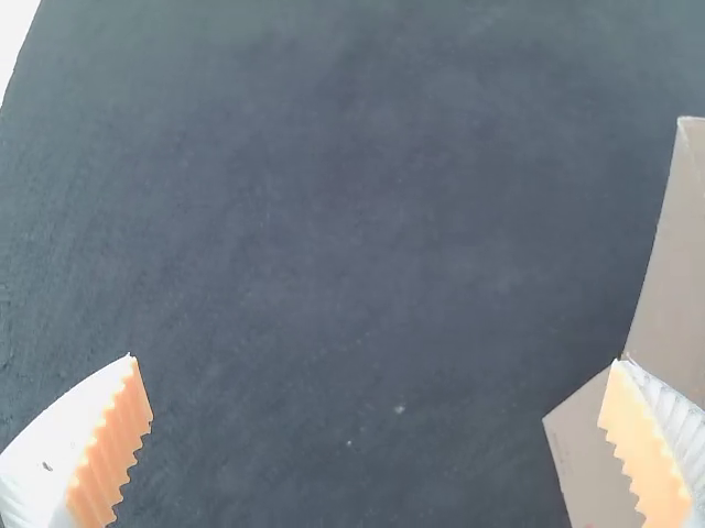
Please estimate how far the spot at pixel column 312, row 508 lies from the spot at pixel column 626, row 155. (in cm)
38.8
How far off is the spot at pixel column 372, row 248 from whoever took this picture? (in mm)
392
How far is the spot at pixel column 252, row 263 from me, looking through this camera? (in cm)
37.1
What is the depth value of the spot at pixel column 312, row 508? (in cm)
30.1
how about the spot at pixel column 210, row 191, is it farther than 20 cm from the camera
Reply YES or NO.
YES
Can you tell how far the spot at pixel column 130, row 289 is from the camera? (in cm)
34.7
